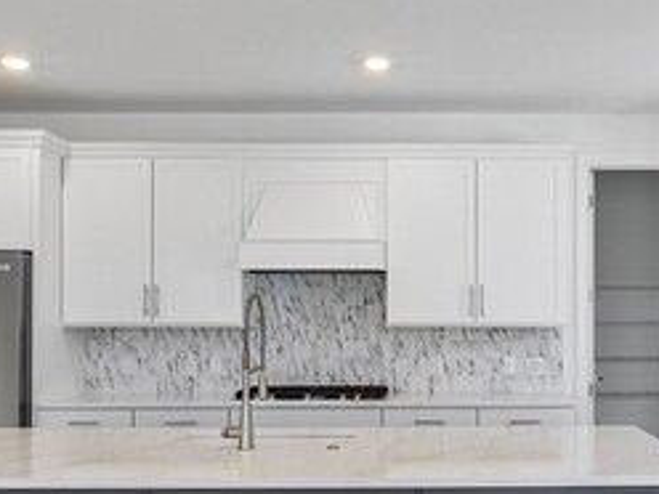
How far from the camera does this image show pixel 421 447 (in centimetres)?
323

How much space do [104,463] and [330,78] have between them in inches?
108

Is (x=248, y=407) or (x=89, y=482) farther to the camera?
(x=248, y=407)

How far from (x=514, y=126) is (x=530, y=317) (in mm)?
1258

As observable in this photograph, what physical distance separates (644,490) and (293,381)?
3.23 meters

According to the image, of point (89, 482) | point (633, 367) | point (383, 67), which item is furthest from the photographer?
point (633, 367)

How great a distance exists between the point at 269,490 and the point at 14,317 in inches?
112

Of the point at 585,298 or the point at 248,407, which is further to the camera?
the point at 585,298

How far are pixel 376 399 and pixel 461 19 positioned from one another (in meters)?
2.25

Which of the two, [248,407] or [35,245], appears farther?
[35,245]

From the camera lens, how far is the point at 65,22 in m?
4.37

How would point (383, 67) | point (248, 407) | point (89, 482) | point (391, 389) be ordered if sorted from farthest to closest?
point (391, 389), point (383, 67), point (248, 407), point (89, 482)

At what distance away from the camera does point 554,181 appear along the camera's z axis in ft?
17.8

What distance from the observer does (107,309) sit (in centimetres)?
567

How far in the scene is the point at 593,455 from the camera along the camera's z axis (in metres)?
2.93

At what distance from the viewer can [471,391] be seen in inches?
223

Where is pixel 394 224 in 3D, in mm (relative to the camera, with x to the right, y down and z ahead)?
(393, -127, 5502)

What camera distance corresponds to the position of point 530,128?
5841 mm

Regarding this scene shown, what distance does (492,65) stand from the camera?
4.77 metres

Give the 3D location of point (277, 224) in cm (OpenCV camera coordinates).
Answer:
(-28, -12, 550)

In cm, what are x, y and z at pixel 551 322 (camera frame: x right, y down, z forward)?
(131, 44, 537)

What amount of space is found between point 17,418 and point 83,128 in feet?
6.25

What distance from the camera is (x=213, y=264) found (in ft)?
18.5
